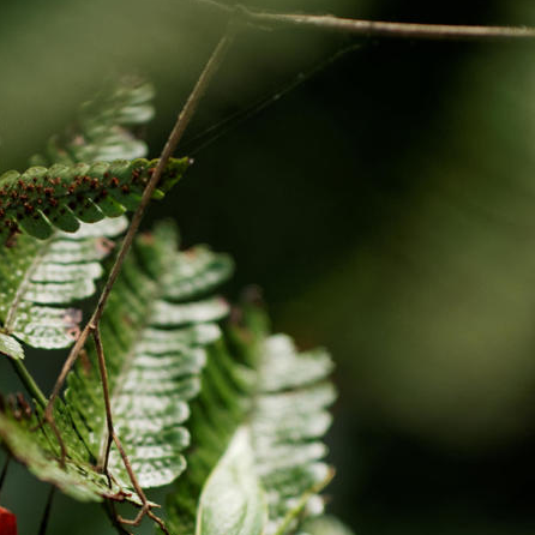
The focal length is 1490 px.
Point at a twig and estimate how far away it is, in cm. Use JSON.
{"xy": [138, 214], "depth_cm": 18.1}
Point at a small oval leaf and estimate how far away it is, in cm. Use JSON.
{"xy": [232, 511], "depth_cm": 19.7}
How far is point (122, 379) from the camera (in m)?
0.214
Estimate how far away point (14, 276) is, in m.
0.195
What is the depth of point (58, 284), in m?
0.195
